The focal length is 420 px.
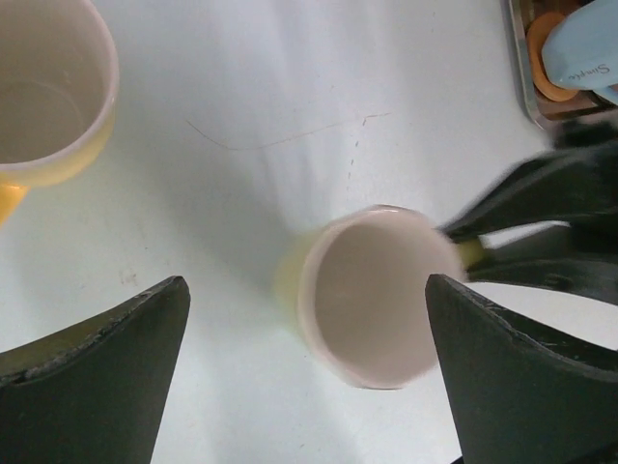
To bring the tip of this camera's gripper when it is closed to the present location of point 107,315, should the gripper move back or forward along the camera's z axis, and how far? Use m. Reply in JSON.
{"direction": "back", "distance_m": 0.045}

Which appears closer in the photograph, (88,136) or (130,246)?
(88,136)

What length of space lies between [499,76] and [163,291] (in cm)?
39.6

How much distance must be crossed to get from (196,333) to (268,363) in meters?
0.057

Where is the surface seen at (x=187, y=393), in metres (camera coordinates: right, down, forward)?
(-0.079, 0.105, 0.269)

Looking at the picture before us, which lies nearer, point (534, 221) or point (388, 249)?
point (534, 221)

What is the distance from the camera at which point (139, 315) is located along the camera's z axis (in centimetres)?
10.8

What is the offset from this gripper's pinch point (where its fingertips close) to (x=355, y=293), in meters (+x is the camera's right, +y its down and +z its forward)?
(0.029, 0.017, 0.094)

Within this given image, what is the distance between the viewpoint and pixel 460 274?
8.16 inches

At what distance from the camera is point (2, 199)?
7.76 inches

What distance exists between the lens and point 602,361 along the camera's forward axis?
72mm

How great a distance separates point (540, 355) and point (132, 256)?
23.6 cm

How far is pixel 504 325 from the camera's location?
95mm

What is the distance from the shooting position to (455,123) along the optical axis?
37.5 centimetres

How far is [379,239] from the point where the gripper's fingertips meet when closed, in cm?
8.8

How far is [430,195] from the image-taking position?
0.360 m

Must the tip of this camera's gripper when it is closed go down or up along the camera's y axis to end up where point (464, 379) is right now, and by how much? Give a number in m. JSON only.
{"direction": "down", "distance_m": 0.021}

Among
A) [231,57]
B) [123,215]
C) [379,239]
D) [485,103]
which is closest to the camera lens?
[379,239]

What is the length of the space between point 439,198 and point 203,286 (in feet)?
0.708

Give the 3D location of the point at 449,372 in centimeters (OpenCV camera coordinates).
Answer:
(4.3, 4.3, 12.5)

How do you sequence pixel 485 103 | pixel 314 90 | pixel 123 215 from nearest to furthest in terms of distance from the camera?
1. pixel 123 215
2. pixel 314 90
3. pixel 485 103

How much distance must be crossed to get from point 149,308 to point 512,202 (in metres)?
0.151

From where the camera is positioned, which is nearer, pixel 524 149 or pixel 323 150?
pixel 323 150

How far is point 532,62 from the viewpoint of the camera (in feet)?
1.348

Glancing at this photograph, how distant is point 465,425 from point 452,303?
0.110ft

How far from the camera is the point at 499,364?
9.2 centimetres

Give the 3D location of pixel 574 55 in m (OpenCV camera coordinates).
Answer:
(0.246, -0.164, 0.381)
